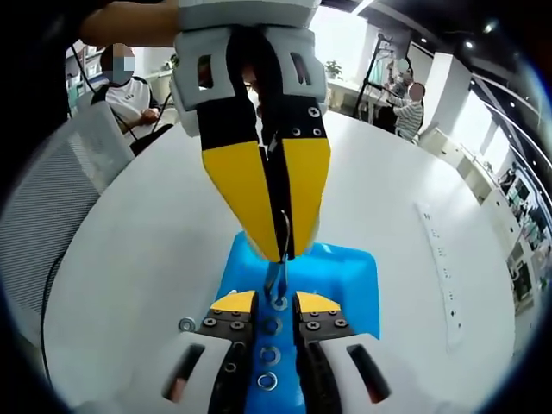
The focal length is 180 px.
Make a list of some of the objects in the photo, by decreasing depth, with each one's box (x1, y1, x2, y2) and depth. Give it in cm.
- green potted plant: [325, 60, 342, 78], 212.8 cm
- blue plastic tray: [216, 232, 380, 414], 16.1 cm
- metal washer: [271, 296, 288, 310], 15.2 cm
- metal washer: [260, 317, 283, 336], 13.8 cm

